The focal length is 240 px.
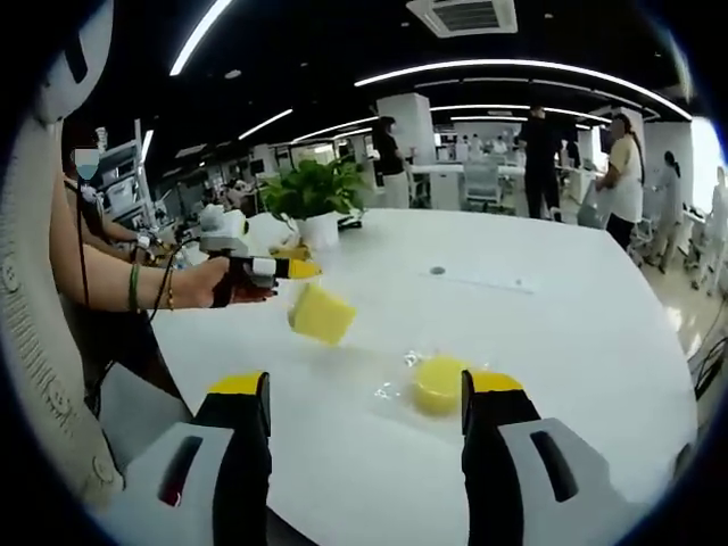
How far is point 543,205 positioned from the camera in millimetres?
2089

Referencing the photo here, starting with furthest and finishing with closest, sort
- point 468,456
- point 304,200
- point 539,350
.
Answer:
point 304,200
point 539,350
point 468,456

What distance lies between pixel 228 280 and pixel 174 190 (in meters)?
6.157

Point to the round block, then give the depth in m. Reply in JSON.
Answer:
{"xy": [438, 383], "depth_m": 0.271}

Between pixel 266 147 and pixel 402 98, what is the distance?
3.471m

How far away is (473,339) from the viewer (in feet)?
1.230

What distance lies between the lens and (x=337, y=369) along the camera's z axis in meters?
0.370

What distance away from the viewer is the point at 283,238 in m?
1.083

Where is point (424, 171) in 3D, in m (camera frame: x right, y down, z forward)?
(0.837, -1.392, 3.143)

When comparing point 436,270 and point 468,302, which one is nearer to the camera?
point 468,302

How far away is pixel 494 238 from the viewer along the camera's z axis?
2.410ft

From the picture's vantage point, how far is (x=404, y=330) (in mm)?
429

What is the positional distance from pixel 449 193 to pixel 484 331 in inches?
117.15

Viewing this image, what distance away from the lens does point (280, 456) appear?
22.8 cm

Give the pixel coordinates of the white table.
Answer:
(569,341)

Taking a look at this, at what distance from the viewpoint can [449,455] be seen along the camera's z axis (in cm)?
20.8

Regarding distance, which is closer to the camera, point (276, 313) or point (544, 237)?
point (276, 313)

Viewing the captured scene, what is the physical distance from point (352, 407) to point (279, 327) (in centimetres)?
26.5

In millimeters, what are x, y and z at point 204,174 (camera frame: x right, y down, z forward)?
(-3993, -2333, 4604)
